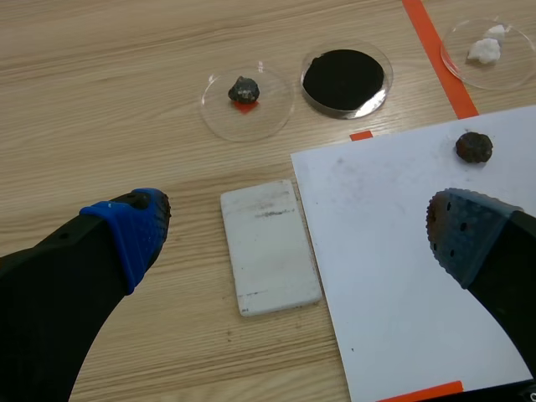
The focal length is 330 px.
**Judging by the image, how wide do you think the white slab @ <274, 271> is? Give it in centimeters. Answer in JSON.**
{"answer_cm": 6.1}

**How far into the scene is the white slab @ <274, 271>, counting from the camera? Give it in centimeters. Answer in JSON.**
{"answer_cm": 25.2}

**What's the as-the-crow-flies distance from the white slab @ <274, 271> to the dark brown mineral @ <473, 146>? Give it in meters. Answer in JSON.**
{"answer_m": 0.195}

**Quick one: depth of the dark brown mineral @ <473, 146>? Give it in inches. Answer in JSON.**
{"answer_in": 10.7}

